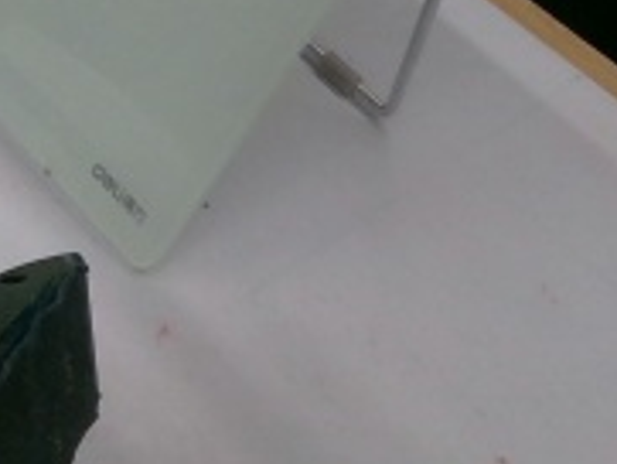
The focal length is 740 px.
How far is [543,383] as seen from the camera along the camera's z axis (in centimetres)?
23.2

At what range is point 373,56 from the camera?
13.11 inches

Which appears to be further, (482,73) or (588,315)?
(482,73)

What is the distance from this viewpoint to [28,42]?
0.21 m

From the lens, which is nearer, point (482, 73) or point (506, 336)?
point (506, 336)

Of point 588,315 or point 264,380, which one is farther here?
point 588,315

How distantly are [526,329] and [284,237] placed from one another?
3.45 inches

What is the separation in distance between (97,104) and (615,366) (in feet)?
0.61

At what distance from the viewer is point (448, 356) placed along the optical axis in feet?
0.74

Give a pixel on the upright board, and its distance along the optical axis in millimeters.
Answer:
(100, 22), 203 millimeters

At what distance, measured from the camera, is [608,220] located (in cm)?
31.3

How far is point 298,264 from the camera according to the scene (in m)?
0.23

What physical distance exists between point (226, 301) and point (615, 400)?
13.2 cm

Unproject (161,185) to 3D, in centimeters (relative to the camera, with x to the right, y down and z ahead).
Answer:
(-3.9, -1.2, 19.8)

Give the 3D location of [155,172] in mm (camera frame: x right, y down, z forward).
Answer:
(-41, -16, 198)

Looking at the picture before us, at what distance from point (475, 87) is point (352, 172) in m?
0.11

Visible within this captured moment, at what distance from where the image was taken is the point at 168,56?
19.4cm

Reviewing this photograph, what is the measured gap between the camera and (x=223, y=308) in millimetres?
206
